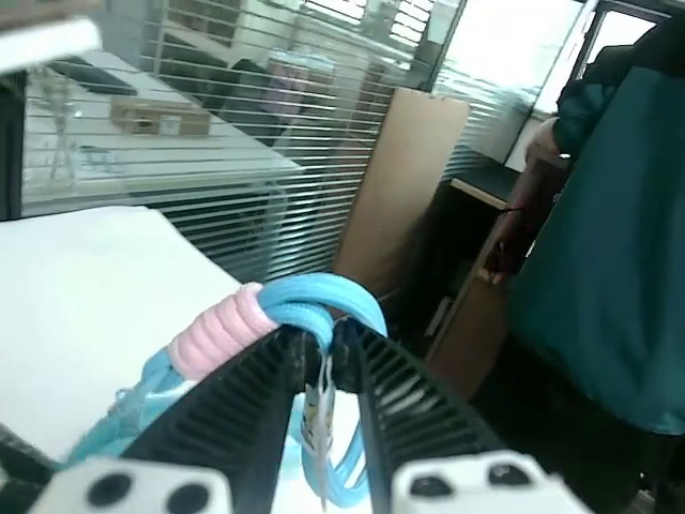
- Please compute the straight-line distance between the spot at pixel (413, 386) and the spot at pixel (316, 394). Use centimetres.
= 3.8
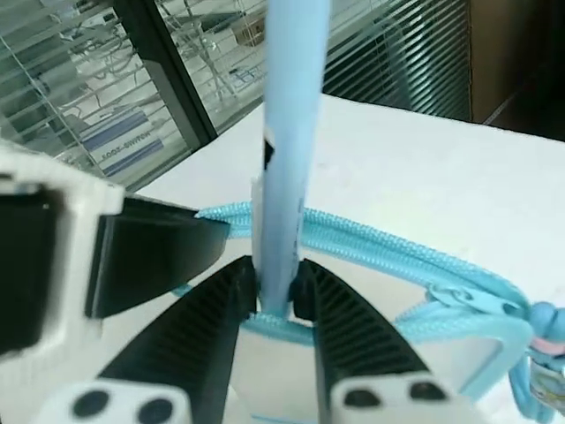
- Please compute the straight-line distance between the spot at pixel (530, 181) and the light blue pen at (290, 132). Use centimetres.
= 38.3
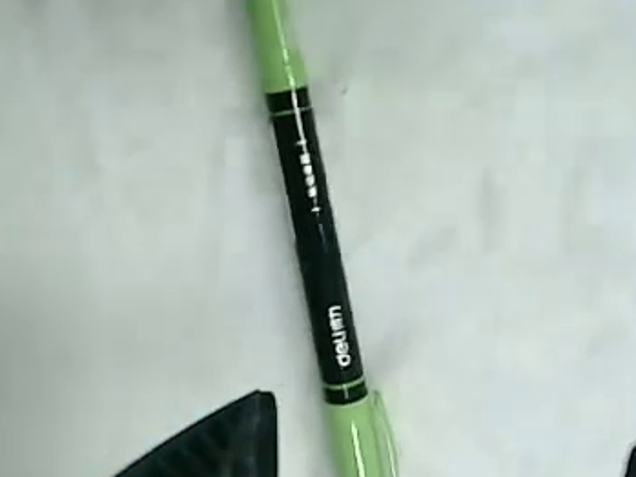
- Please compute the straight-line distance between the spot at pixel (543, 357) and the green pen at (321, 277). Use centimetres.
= 5.9
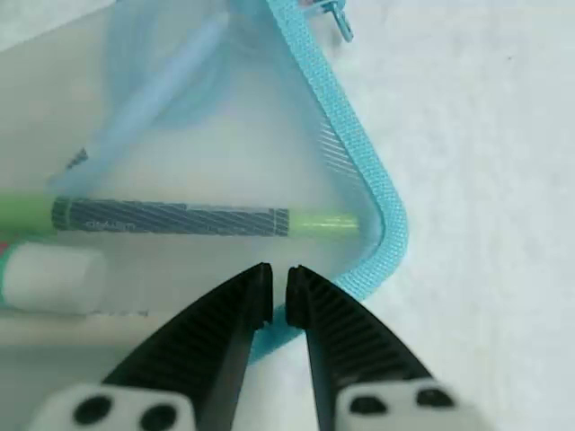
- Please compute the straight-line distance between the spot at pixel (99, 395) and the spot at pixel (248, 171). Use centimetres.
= 10.7
